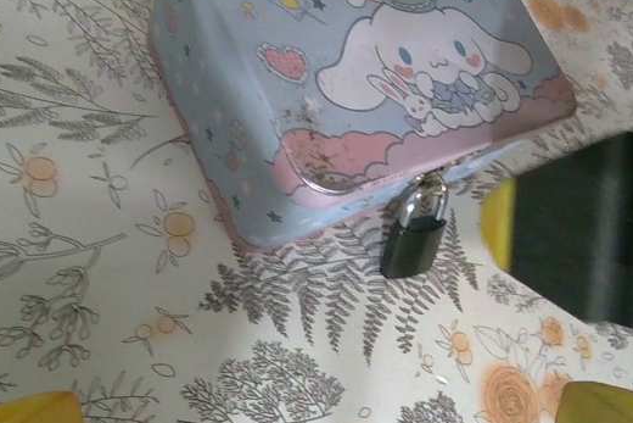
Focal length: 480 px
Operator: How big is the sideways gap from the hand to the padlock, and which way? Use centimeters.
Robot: 4.9 right
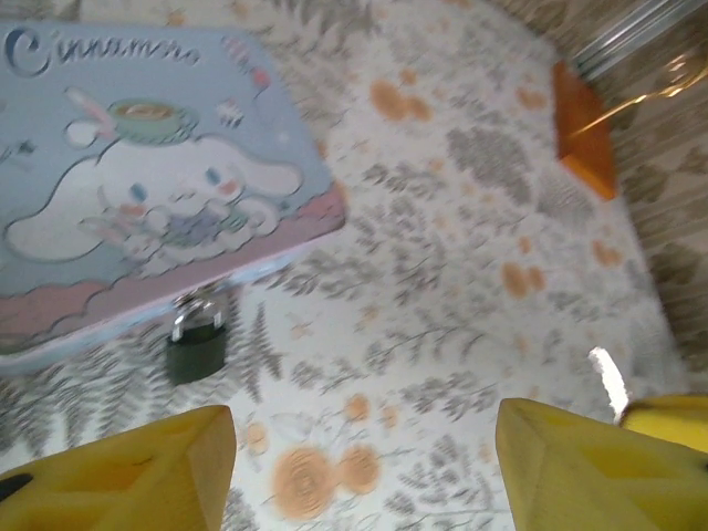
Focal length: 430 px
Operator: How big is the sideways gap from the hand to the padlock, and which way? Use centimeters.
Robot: 8.5 left
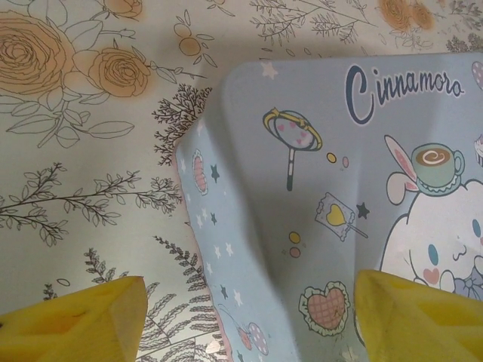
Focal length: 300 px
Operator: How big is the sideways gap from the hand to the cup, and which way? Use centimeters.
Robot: 8.0 right
